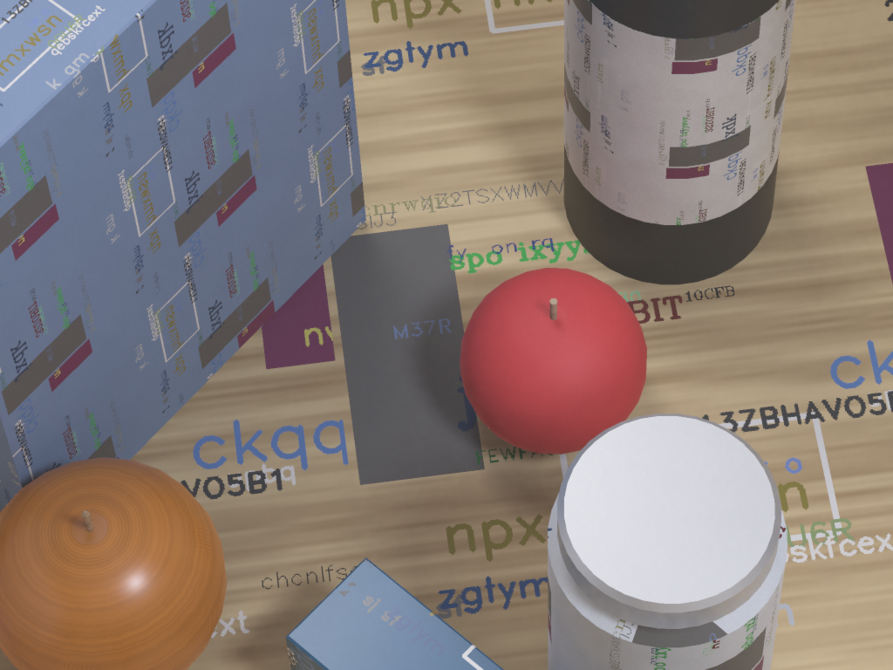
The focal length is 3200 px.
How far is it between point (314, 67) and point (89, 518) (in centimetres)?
16.7

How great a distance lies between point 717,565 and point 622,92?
0.606 ft

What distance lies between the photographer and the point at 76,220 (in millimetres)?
979

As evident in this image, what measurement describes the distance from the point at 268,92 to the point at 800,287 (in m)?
0.220

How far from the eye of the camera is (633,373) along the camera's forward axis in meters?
1.075

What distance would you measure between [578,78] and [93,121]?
0.188 meters

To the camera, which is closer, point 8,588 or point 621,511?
point 621,511

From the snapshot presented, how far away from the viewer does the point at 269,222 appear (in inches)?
42.99

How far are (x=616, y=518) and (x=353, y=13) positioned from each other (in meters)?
0.325

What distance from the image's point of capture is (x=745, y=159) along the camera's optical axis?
1.084 meters

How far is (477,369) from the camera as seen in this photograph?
1.075 m

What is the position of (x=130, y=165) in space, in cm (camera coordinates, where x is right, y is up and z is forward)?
(-9.7, 5.2, 98.7)

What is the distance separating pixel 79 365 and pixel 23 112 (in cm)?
13.7

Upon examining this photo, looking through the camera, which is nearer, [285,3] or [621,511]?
[621,511]

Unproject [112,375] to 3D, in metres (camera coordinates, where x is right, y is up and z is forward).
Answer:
(-0.111, -0.013, 1.061)

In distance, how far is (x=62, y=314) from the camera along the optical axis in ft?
3.304

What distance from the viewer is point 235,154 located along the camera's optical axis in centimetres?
104.1

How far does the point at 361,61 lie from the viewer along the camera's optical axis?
3.916ft

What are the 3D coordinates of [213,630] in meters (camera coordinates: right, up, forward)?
(-0.076, -0.096, 1.042)

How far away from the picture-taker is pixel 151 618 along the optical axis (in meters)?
1.014
